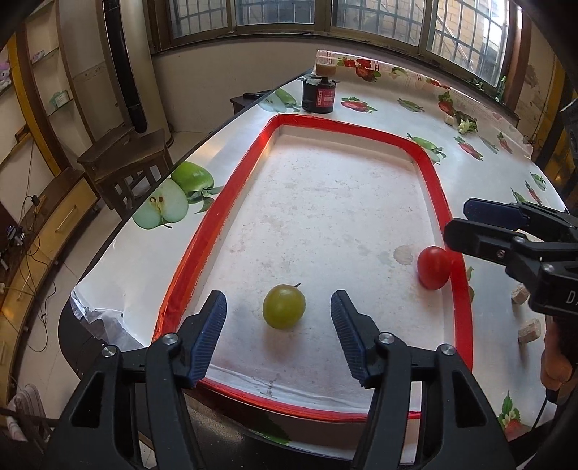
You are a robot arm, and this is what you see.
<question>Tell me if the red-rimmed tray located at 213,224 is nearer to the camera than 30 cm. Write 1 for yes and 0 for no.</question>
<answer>1</answer>
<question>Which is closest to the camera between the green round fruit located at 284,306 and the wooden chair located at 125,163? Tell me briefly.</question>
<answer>The green round fruit, by the look of it.</answer>
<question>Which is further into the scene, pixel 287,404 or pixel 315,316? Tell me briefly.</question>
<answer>It would be pixel 315,316.</answer>
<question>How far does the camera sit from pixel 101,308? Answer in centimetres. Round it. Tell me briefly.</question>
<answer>Close to 13 cm.</answer>
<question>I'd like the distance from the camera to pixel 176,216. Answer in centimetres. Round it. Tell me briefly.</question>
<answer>About 19 cm.</answer>
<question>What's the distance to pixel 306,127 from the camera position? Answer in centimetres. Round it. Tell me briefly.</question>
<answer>27 cm or so.</answer>
